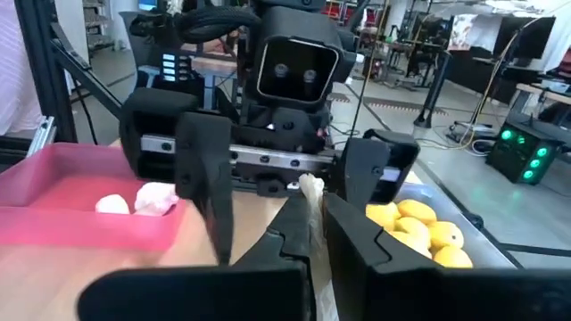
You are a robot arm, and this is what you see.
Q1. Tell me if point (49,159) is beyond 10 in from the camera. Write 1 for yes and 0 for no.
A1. 1

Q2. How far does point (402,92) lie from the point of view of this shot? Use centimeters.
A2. 507.1 cm.

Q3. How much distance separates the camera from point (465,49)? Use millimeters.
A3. 3813 mm.

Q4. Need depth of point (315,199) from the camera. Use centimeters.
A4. 10.3 cm.

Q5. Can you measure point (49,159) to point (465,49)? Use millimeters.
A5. 4577 mm.

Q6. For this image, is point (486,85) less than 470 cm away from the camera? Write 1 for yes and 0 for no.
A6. 1

